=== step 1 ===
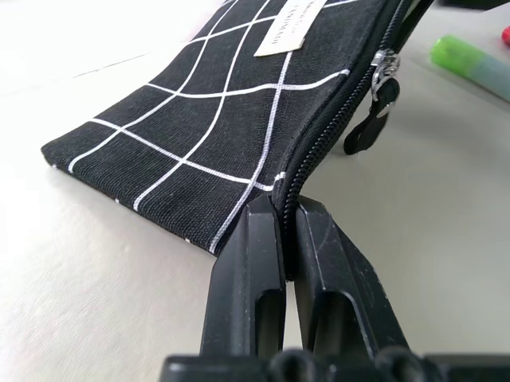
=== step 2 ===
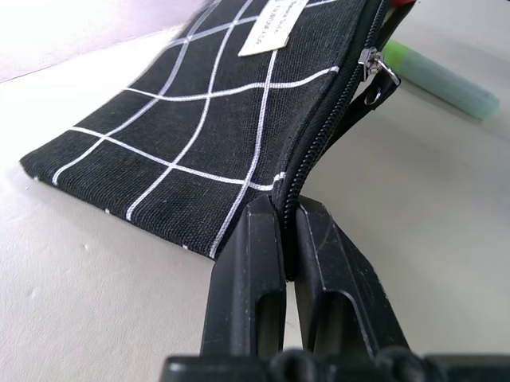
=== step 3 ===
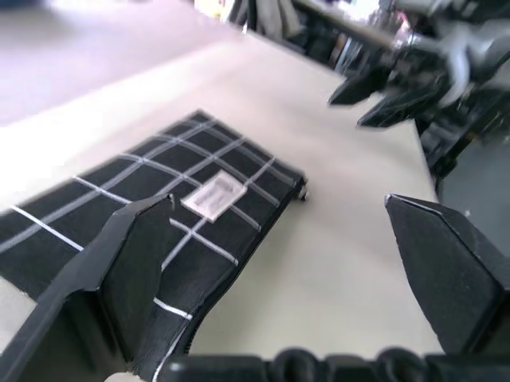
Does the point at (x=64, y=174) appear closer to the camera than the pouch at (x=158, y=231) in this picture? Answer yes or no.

No

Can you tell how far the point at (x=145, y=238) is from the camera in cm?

7.8

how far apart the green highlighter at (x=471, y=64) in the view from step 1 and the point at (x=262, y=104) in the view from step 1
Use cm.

20.7

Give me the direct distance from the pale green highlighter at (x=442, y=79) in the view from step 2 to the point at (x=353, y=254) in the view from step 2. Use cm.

23.4

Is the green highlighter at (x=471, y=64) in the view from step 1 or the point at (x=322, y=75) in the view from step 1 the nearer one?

point at (x=322, y=75) in the view from step 1

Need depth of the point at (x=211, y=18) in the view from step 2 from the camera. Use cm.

17.1

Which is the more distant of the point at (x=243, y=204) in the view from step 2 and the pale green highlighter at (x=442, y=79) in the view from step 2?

pale green highlighter at (x=442, y=79) in the view from step 2

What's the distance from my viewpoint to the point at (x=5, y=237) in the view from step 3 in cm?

16.1

